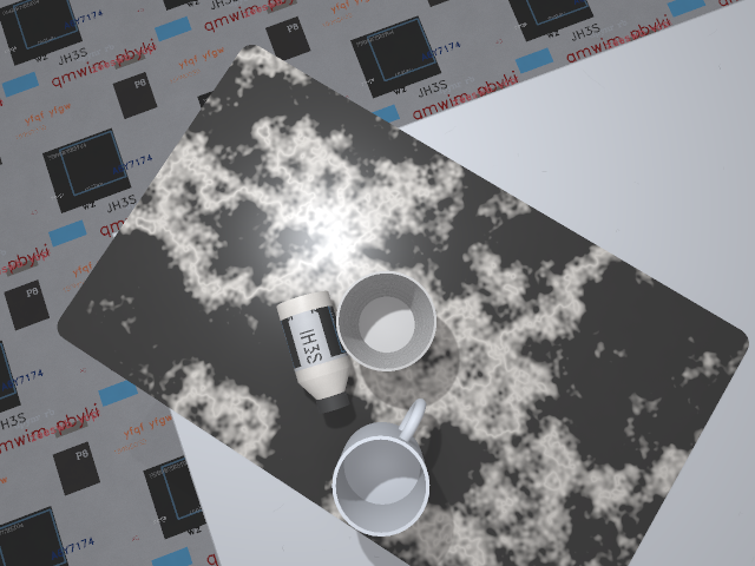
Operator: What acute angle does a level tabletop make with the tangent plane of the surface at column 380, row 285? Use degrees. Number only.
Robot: 81
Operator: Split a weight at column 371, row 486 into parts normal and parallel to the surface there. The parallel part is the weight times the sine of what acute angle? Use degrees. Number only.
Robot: 0
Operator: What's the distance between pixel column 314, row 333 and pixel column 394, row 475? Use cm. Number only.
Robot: 16.3
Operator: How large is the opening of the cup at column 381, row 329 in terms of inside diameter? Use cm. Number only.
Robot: 8.2
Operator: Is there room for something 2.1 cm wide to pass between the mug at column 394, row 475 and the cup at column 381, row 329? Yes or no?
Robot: yes
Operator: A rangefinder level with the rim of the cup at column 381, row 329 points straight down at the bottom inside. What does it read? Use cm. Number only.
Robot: 8.5
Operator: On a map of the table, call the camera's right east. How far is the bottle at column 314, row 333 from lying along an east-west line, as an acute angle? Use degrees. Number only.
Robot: 73
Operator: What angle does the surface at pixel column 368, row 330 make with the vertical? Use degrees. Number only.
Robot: 90
